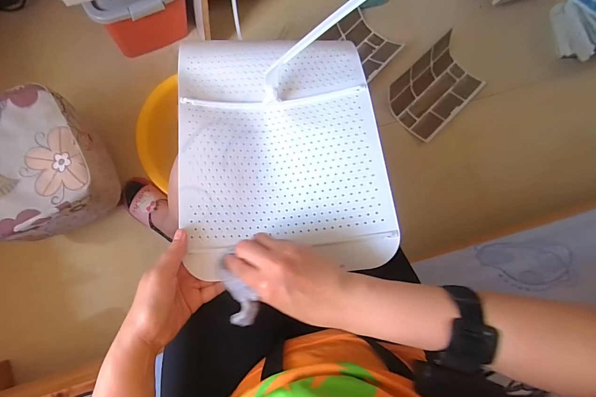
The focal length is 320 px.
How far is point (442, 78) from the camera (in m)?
0.96
